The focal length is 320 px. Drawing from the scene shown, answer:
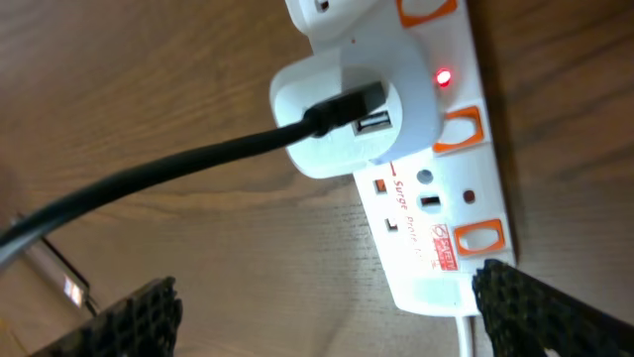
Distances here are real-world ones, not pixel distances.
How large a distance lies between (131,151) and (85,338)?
0.263 m

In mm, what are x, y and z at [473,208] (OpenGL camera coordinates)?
(72, -14, -145)

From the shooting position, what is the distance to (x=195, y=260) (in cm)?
31.3

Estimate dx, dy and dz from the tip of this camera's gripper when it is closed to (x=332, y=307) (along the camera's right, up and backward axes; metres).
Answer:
(0.015, -0.067, -0.155)

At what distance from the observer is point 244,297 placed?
30.0cm

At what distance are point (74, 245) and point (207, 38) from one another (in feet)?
1.302

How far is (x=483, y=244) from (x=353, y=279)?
103 millimetres

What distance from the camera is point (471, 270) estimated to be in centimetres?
15.4

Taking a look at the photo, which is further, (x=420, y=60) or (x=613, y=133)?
(x=613, y=133)

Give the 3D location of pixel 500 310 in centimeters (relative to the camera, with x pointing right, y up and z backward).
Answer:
(4.1, -2.9, -7.0)

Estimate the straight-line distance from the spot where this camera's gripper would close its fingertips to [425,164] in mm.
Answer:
82

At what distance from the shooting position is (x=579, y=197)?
14.6 cm

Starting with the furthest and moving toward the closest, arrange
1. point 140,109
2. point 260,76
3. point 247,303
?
1. point 247,303
2. point 140,109
3. point 260,76

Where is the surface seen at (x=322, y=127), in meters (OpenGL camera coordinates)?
(0.002, 0.013, -0.084)

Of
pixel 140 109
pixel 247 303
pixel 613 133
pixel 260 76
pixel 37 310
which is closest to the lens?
pixel 613 133

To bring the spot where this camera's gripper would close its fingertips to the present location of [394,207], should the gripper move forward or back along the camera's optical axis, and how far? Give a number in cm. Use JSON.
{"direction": "forward", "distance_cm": 6.6}

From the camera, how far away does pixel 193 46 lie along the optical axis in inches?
8.29

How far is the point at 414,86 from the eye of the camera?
10.7 cm

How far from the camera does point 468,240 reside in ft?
0.492

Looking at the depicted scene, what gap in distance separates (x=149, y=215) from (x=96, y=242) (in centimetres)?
14.4

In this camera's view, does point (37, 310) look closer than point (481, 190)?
No

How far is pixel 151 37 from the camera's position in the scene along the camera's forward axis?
0.735 ft

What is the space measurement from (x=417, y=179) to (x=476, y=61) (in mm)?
55

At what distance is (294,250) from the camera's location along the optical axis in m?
0.244

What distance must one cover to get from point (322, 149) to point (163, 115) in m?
0.174

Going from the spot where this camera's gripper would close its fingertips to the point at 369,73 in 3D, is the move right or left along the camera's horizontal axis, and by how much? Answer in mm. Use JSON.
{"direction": "right", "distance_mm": 19}
